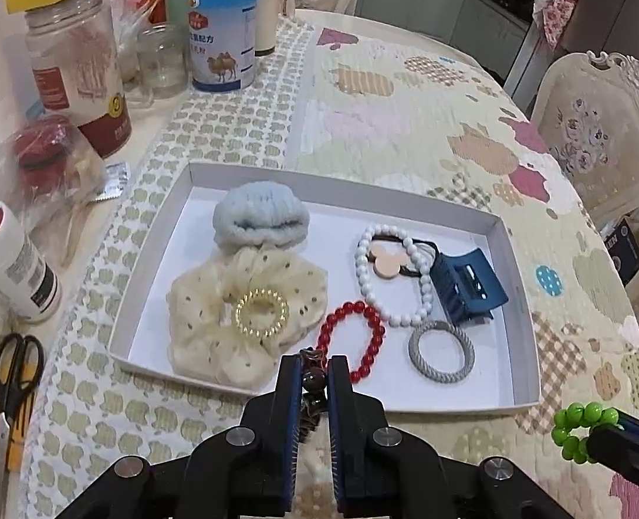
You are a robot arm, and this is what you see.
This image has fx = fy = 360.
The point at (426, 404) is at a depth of 0.260 metres.
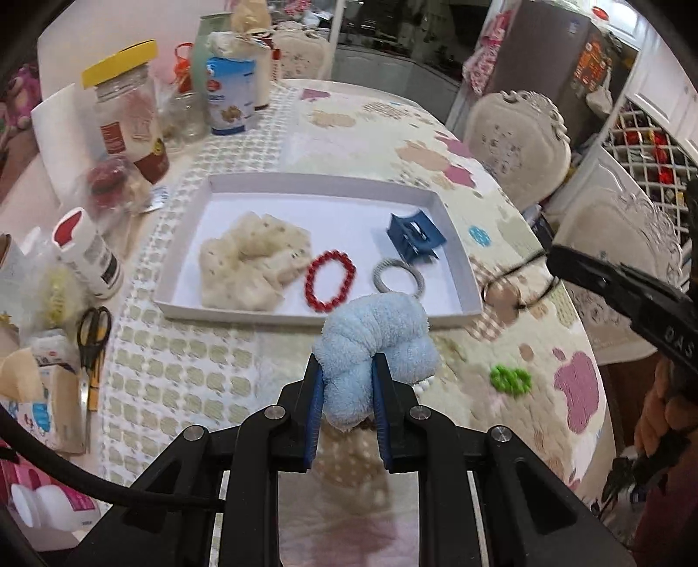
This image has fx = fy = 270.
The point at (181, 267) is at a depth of 0.263 metres.
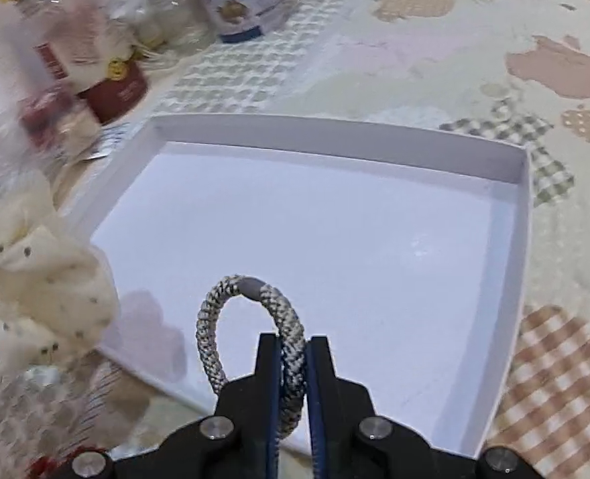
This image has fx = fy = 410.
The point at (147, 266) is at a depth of 0.297 metres.
